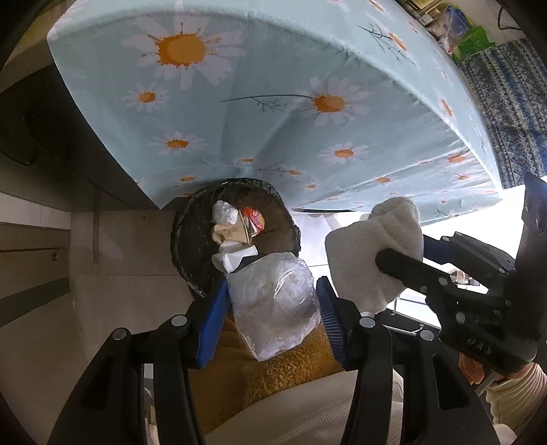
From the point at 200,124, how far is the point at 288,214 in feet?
0.946

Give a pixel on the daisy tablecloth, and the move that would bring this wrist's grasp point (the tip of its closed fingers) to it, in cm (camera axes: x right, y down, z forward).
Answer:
[274, 103], offset (0.0, -12.6, 0.3)

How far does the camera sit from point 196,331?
0.238ft

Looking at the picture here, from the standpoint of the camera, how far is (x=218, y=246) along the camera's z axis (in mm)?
443

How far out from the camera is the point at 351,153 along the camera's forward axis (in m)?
0.219

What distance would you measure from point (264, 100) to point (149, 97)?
0.083 m

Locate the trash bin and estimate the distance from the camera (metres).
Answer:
(236, 236), 0.452 metres

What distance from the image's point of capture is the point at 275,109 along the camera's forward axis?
5.61 inches

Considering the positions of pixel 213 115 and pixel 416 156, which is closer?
pixel 213 115

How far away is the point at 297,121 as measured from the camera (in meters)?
0.161

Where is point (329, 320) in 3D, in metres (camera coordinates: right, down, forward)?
(0.026, 0.043, 0.091)

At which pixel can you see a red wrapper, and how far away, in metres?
[253,216], 0.458 metres

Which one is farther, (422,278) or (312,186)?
(312,186)

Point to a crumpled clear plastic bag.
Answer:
(274,308)

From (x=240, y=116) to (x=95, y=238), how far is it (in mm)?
949

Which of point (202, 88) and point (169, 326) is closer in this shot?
point (169, 326)

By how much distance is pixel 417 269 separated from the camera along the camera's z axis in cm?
9.4

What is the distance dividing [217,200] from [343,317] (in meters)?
0.385

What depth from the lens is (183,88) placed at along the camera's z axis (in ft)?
0.347

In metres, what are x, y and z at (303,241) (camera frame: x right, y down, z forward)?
(0.141, 0.060, 1.024)

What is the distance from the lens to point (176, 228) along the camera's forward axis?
331mm
